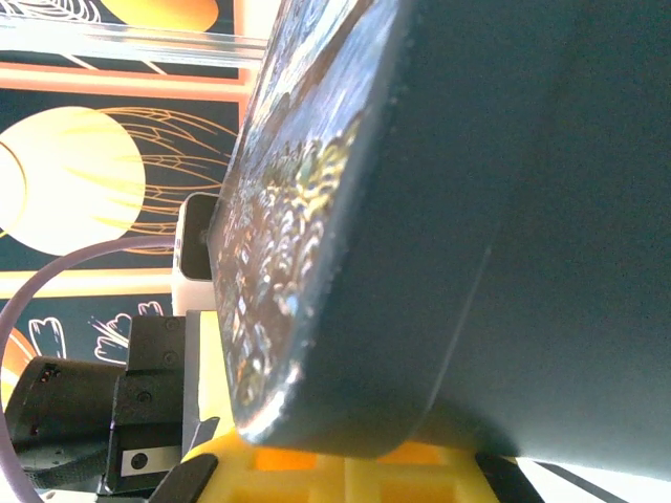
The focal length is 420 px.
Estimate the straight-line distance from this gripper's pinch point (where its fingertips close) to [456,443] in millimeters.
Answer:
35

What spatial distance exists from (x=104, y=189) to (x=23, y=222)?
134 mm

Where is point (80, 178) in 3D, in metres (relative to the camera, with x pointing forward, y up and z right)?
(0.697, 0.131, -0.433)

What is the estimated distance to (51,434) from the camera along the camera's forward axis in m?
0.20

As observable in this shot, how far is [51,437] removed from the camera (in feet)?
0.67

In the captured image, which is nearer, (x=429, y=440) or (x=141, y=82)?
(x=429, y=440)

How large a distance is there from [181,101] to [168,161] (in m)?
0.12

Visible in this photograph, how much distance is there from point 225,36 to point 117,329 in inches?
21.51

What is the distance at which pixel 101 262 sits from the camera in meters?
0.69

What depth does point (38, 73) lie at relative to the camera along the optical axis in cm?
69.5

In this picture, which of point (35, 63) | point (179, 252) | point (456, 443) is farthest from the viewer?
point (35, 63)

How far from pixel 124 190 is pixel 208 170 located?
0.477 ft

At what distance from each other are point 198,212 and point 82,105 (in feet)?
2.24

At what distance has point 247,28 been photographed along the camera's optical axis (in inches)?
28.36

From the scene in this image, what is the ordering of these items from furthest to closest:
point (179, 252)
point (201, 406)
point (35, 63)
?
point (35, 63), point (179, 252), point (201, 406)

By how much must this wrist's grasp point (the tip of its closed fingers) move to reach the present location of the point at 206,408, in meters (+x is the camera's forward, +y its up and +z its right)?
(0.030, -0.011, -0.041)

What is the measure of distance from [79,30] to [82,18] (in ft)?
0.08

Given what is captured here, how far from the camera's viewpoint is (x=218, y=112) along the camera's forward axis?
75.8 centimetres

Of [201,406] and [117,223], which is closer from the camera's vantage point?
[201,406]

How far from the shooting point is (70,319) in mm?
673

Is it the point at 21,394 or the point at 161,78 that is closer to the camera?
the point at 21,394

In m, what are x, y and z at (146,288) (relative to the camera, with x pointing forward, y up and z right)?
(0.702, -0.056, -0.322)

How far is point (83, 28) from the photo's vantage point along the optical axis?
2.267 feet

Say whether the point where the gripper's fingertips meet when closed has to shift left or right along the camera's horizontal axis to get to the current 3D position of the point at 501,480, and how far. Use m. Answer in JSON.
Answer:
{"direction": "right", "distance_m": 0.021}

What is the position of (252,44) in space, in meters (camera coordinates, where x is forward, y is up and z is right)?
(0.753, 0.387, -0.152)

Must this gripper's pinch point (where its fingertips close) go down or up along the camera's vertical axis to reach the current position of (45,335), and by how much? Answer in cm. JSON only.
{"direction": "down", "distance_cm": 9.5}

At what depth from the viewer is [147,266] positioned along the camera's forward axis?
706 millimetres
